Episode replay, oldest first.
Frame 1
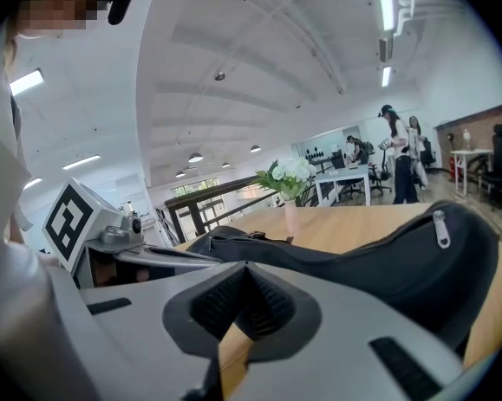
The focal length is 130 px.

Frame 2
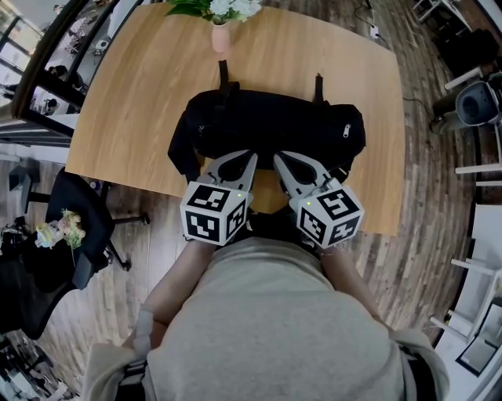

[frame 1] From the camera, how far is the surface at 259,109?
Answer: 447 centimeters
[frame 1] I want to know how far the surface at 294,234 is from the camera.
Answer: 48 centimeters
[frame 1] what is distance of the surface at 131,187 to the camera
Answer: 363 centimeters
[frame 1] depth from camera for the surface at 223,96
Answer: 323 centimeters
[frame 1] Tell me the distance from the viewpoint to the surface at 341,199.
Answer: 275 centimeters
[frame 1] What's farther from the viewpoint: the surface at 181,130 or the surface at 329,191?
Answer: The surface at 181,130
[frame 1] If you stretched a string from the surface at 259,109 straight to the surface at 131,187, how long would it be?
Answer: 561 centimeters
